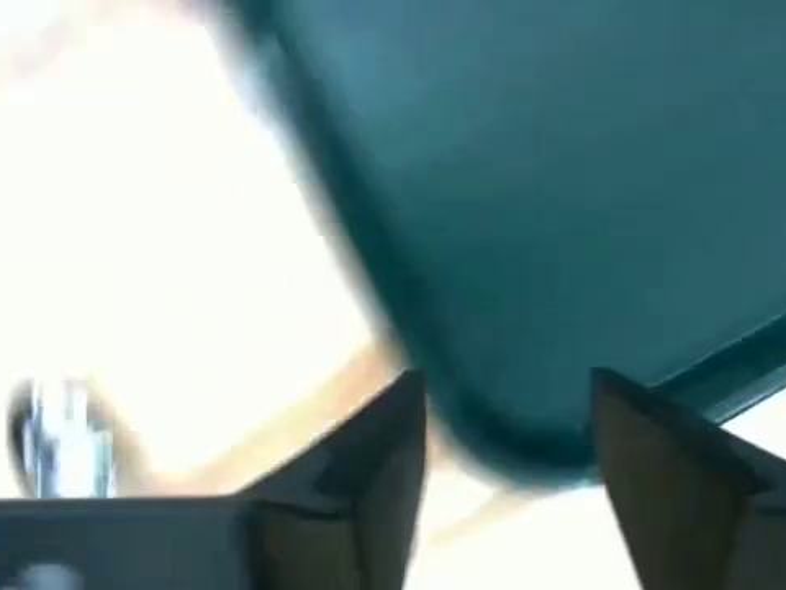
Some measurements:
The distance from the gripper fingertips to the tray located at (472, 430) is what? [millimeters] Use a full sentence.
Right now, the tray located at (472, 430) is 121 millimeters from the gripper tips.
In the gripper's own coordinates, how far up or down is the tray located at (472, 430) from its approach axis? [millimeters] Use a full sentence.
The up/down offset of the tray located at (472, 430) from the tool axis, in the end effector's frame, is 73 millimeters down.
